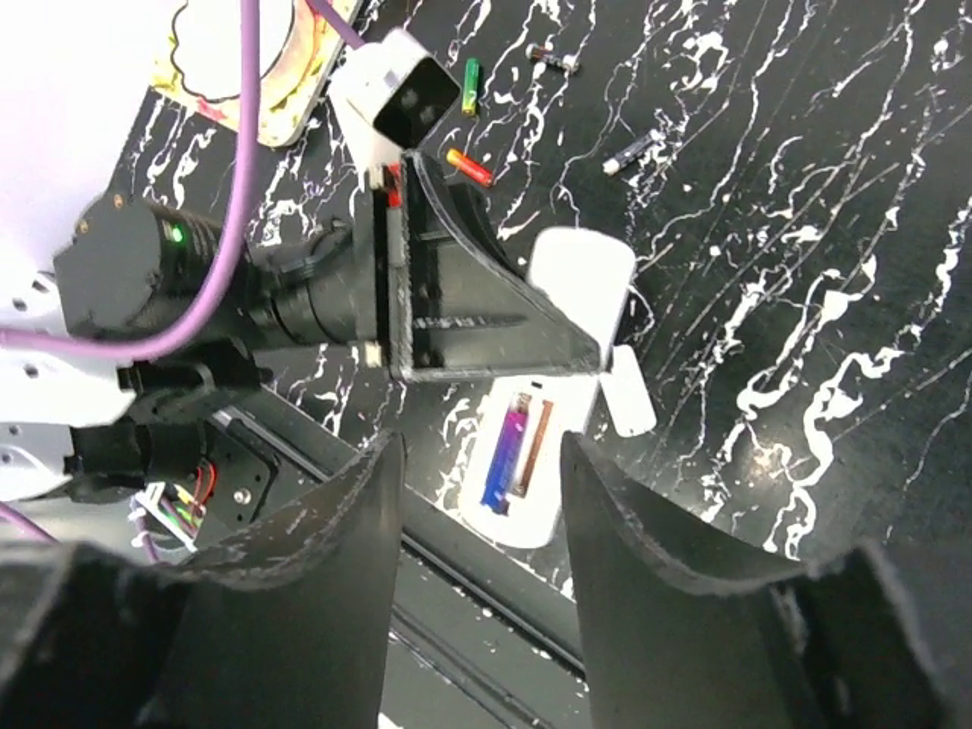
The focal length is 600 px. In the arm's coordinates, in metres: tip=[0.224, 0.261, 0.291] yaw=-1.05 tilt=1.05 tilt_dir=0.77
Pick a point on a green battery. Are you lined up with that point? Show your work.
Green battery: at (471, 90)
Where the gripper would land, going straight down: (653, 446)
Error right in the image: about -0.124 m
Error up in the image: about 0.278 m
Image right, in the arm's axes = (cos(yaw), sin(yaw)) = (cos(-1.05), sin(-1.05)) = (0.498, -0.867)
Image up, in the arm's axes = (-sin(yaw), cos(yaw)) = (0.867, 0.498)
Move = error right * image right + error up * image up = -0.124 * (0.498, -0.867) + 0.278 * (0.867, 0.498) = (0.179, 0.246) m
Goal = tip + move = (0.224, 0.261) + (0.179, 0.246) = (0.403, 0.507) m
Distance to move = sqrt(0.179^2 + 0.246^2) = 0.304 m
Lined up (within 0.02 m)? 0.304 >= 0.02, so no
